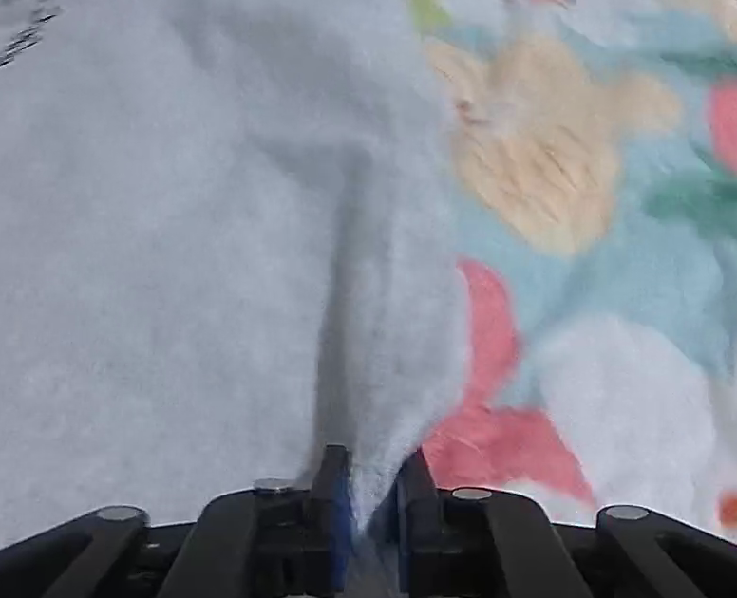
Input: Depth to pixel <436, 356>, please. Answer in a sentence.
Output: Pixel <436, 356> has a depth from the camera of 164mm.
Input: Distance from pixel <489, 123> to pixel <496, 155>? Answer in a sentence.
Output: A string stretched from pixel <496, 155> to pixel <489, 123> would measure 25mm.
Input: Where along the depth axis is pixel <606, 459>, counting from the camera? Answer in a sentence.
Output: The depth of pixel <606, 459> is 173mm.
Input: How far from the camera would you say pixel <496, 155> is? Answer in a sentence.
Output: Measured from the camera, pixel <496, 155> is 256mm away.
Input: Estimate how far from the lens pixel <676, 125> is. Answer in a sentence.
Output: The camera sees pixel <676, 125> at a depth of 275mm.
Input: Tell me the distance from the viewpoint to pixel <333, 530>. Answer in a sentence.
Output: In camera coordinates, pixel <333, 530> has a depth of 98mm.
